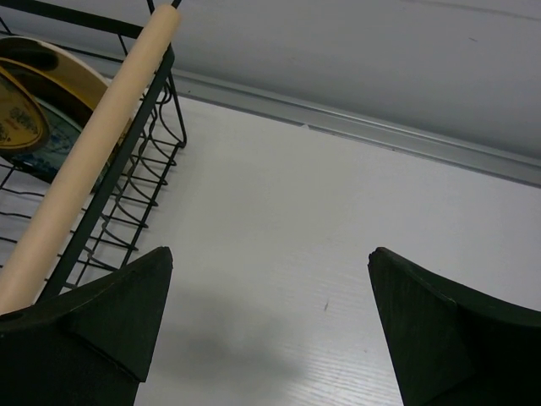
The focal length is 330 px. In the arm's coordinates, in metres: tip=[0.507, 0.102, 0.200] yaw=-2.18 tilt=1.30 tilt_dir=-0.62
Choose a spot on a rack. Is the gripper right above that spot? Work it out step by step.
Rack: at (110, 226)
Spot straight below the gripper: (267, 317)
Error right in the picture ≈ -0.177 m
Error up in the picture ≈ 0.098 m
Picture right, in the arm's axes = (cos(yaw), sin(yaw)) = (cos(-2.18), sin(-2.18)) = (-0.572, -0.820)
Picture up, in the arm's axes = (-sin(yaw), cos(yaw)) = (0.820, -0.572)
Move = error right · picture right + error up · picture up = -0.177 · (-0.572, -0.820) + 0.098 · (0.820, -0.572) = (0.182, 0.089) m
Goal = tip + move = (0.507, 0.102) + (0.182, 0.089) = (0.689, 0.191) m
Length of the move = √(0.182² + 0.089²) = 0.203 m
Lined up (within 0.02 m)? 0.203 ≥ 0.02, so no
